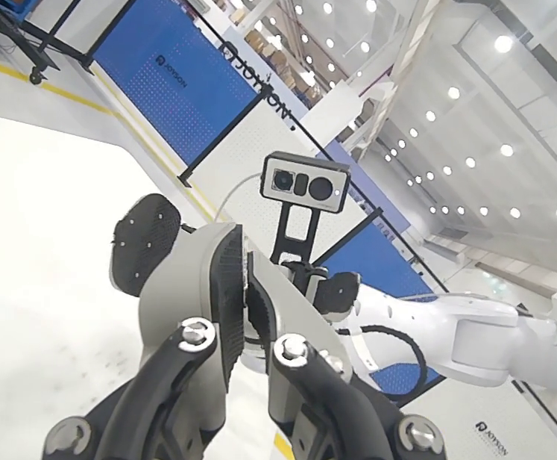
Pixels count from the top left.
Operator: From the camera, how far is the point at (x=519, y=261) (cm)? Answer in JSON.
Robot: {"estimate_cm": 656.6}
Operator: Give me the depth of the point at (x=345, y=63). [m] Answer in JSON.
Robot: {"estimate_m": 6.984}
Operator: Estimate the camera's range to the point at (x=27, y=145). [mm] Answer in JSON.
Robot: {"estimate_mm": 480}
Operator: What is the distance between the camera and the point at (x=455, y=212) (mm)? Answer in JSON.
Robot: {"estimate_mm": 7208}
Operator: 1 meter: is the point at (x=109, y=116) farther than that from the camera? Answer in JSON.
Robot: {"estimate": true}
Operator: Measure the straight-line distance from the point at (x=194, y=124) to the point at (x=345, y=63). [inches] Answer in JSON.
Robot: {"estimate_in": 185.4}
